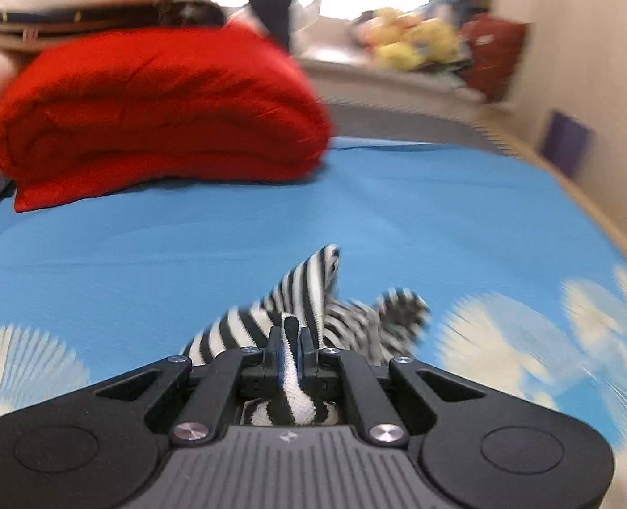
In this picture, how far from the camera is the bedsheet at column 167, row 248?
388 millimetres.

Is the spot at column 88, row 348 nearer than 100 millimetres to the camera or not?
No.

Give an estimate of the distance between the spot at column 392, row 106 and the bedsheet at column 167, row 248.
892 millimetres.

